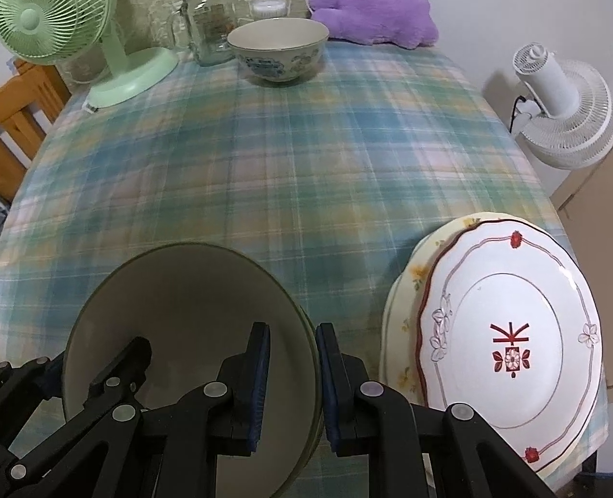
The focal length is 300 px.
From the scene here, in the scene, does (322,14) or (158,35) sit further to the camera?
(158,35)

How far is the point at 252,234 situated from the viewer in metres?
0.236

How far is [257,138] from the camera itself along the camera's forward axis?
289 mm

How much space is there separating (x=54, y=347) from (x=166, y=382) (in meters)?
0.163

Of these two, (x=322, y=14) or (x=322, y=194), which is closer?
(x=322, y=194)

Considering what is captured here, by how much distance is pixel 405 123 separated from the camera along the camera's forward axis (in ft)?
0.996

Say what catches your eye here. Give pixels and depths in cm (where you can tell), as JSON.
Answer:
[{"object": "purple plush", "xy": [372, 13], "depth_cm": 35.6}, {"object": "floral bowl", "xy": [277, 49], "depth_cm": 26.4}, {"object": "white fan", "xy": [563, 115]}, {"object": "wide green-rimmed bowl", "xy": [192, 303], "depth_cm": 12.9}, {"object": "glass jar mug", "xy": [206, 27]}, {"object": "green desk fan", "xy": [50, 18]}]

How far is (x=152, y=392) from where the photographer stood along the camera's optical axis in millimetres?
129

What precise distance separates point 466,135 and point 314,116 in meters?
0.182

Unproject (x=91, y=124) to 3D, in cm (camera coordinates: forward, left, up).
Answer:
(32.8, 31.5, 18.9)

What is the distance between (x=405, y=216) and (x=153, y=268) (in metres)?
0.200

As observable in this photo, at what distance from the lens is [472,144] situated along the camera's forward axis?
0.962ft

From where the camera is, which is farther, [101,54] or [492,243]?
[101,54]

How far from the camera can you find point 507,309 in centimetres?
17.8

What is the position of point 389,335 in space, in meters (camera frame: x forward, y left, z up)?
(0.161, -0.048, -0.049)

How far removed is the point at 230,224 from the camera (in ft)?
0.790

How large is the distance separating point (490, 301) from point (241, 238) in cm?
19.6

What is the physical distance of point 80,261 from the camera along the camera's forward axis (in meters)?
0.224
